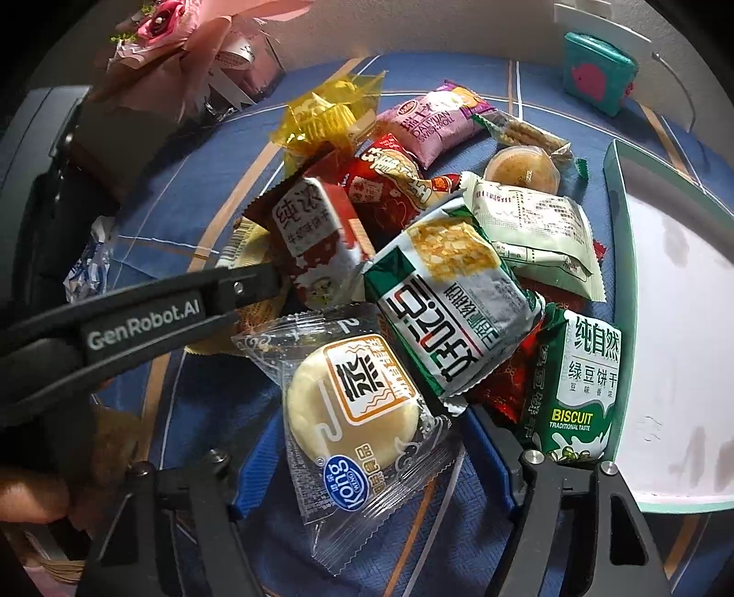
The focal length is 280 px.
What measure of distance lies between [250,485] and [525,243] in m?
0.145

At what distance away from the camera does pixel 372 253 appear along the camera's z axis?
12.9cm

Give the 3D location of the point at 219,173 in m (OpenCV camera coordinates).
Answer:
(-0.170, -0.167, 0.251)

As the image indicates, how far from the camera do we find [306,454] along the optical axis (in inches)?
3.92

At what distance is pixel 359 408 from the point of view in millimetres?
100

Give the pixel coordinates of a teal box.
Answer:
[596, 74]

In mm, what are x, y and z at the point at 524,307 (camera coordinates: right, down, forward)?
(57, -6, 95)

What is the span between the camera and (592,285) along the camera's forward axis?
11.2 centimetres

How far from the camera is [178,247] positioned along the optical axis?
227 millimetres

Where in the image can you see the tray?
(619, 229)

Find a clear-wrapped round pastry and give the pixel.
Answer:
(353, 413)

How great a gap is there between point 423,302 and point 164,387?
0.684ft

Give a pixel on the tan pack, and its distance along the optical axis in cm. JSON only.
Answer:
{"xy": [242, 243], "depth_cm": 14.4}

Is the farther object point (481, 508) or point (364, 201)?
point (364, 201)

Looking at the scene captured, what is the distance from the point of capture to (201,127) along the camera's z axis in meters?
0.345

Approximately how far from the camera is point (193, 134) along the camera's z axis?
348mm

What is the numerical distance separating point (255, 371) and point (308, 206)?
102mm

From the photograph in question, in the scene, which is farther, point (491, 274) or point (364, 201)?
point (364, 201)

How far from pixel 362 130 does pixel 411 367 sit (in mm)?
132

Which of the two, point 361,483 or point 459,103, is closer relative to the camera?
point 361,483

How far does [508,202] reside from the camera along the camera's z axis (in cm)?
12.4

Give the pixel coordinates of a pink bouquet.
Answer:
(183, 27)

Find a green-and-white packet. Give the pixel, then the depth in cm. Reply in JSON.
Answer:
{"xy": [453, 307], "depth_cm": 10.0}
